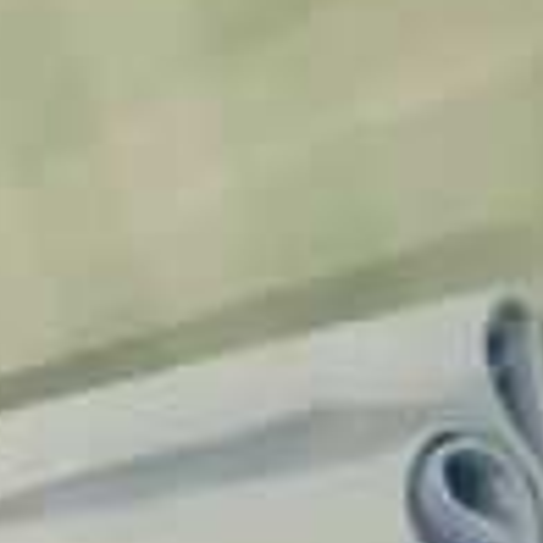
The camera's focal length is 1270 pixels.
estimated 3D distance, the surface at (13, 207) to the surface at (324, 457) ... 5.0 inches
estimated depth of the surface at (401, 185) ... 10.5 inches
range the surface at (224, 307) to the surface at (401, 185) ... 2.6 inches
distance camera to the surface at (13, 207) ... 14.2 inches
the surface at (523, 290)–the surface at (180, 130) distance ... 3.9 inches
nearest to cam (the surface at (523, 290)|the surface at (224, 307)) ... the surface at (523, 290)
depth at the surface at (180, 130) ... 12.2 inches
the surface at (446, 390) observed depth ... 10.3 inches
